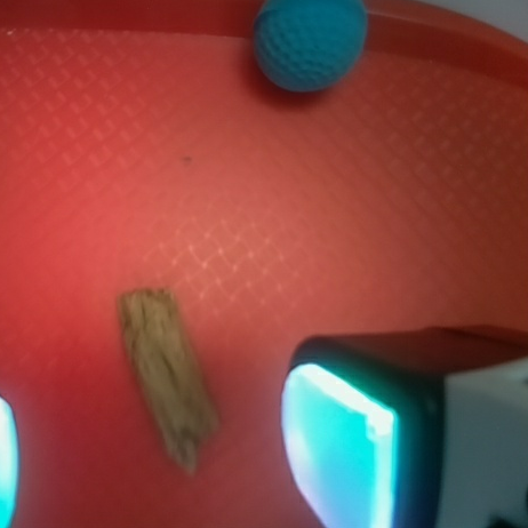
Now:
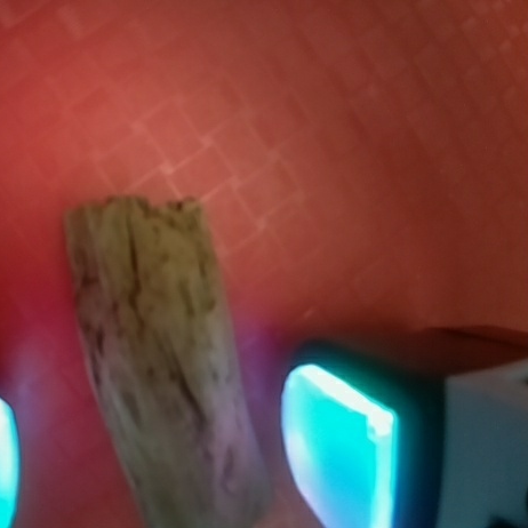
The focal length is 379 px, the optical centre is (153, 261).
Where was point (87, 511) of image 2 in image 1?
[136, 437]
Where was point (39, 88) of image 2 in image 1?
[105, 242]
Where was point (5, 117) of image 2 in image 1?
[91, 255]
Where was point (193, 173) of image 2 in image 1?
[174, 272]
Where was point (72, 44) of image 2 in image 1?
[118, 221]
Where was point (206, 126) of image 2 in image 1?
[178, 250]
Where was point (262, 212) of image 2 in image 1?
[208, 286]
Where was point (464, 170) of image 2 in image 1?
[316, 255]
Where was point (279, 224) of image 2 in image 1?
[216, 292]
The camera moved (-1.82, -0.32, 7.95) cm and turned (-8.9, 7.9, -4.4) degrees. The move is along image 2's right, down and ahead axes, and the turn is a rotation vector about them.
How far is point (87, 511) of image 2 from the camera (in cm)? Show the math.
Same point in image 1: (136, 437)
Lens distortion: too large to triangulate
Estimated depth ≈ 6.7 cm
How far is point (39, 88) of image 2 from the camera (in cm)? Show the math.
Same point in image 1: (105, 242)
Lens distortion: small
Corrected for the turn = (105, 242) rotated by (8.9, -7.9, 4.4) degrees = (53, 175)
Shift in y = 175 − 88 = 87 px
Pixels from centre = 175 − 261 = -86 px
Depth = (focal length × move down − pixels from centre × move ahead) / shift = (379 × (-0.32) − (-86) × 7.95) / 87 = (-121.28 − (-683.7)) / 87 = 562.42 / 87 = 6.5 cm
